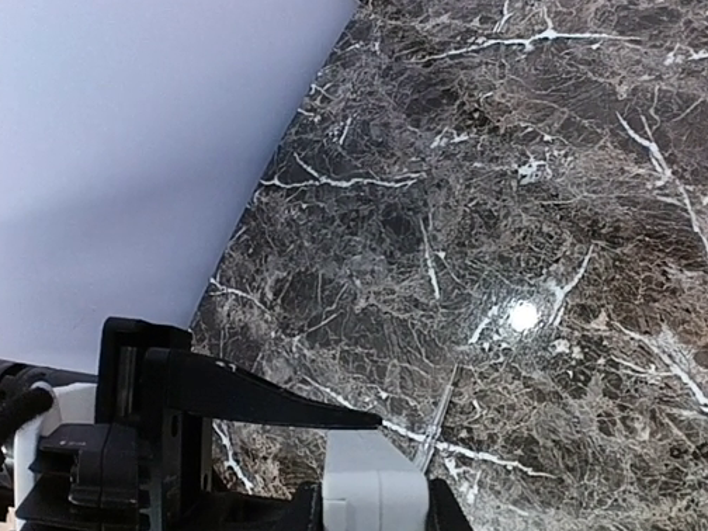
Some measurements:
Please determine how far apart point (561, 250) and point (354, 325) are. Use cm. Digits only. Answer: 21.6
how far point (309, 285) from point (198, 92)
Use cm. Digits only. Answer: 33.0
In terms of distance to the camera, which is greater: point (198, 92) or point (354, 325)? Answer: point (198, 92)
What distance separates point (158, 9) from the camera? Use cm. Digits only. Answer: 54.8
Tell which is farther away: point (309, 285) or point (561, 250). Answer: point (309, 285)
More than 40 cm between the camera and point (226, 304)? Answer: yes
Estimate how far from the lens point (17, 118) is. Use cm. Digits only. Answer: 48.5
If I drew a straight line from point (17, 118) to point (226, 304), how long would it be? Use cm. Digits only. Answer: 37.6
